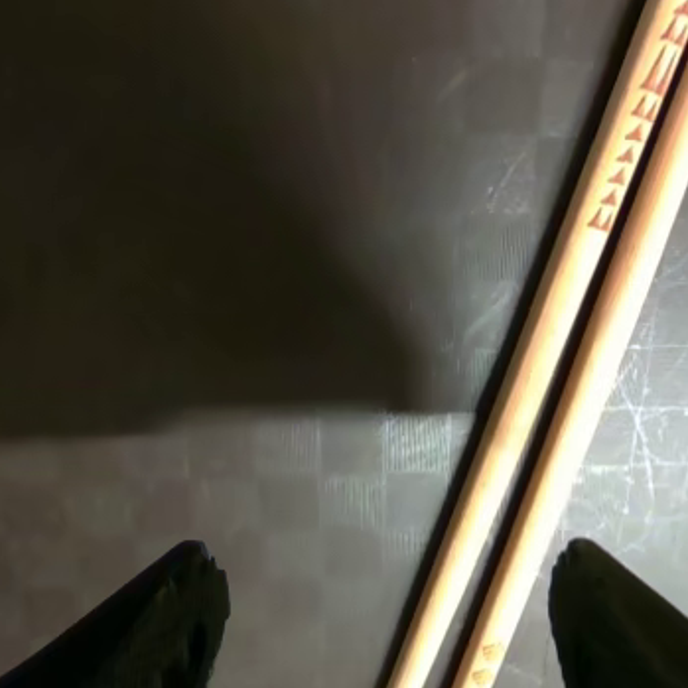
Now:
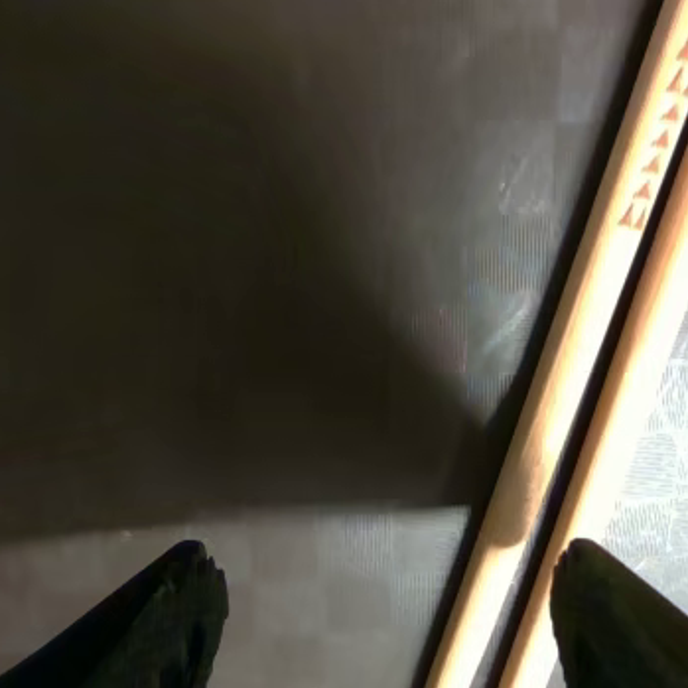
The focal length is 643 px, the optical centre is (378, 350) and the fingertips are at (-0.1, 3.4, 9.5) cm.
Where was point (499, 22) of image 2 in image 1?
[492, 51]
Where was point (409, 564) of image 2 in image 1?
[398, 519]
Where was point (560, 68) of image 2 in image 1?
[543, 92]
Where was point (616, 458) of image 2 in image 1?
[581, 429]
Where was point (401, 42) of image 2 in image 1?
[410, 64]
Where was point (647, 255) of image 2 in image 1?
[612, 253]
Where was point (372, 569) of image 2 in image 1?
[366, 522]
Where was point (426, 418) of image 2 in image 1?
[417, 389]
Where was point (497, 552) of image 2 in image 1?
[477, 511]
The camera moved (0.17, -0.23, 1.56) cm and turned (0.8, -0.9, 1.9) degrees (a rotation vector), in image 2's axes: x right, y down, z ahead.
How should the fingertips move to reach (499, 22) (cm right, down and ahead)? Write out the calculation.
Same point in image 1: (492, 51)
Lens distortion: small
Corrected for the turn = (492, 51) rotated by (-0.8, 0.9, -1.9) degrees = (492, 57)
Parallax in y = 57 - 22 = 35 px
Pixels from centre = 57 - 350 = -293 px
Depth = (focal length × move down - pixels from centre × move ahead) / parallax = (643 × (-0.23) - (-293) × 1.56) / 35 = (-147.89 - (-457.08)) / 35 = 309.19 / 35 = 8.8 cm
Right of the camera = (x - centre x) × depth / focal length = (499 - 378) × 8.8 / 643 = 1.7 cm
Down from the camera = (y - centre y) × depth / focal length = (22 - 350) × 8.8 / 643 = -4.5 cm
From the fingertips = (right, down, depth) - fingertips = (1.7, -4.5, 8.8) - (-0.1, 3.4, 9.5) = (1.8, -7.9, -0.7) cm
Between the fingers? no
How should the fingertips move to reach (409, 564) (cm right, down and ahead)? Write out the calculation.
Same point in image 1: (398, 519)
Lens distortion: small
Corrected for the turn = (398, 519) rotated by (-0.8, 0.9, -1.9) degrees = (414, 528)
Parallax in y = 528 - 564 = -36 px
Pixels from centre = 528 - 350 = 178 px
Depth = (focal length × move down - pixels from centre × move ahead) / parallax = (643 × (-0.23) - 178 × 1.56) / (-36) = (-147.89 - 277.68) / (-36) = -425.57 / (-36) = 11.8 cm
Right of the camera = (x - centre x) × depth / focal length = (409 - 378) × 11.8 / 643 = 0.6 cm
Down from the camera = (y - centre y) × depth / focal length = (564 - 350) × 11.8 / 643 = 3.9 cm
From the fingertips = (right, down, depth) - fingertips = (0.6, 3.9, 11.8) - (-0.1, 3.4, 9.5) = (0.7, 0.5, 2.3) cm
Between the fingers? no
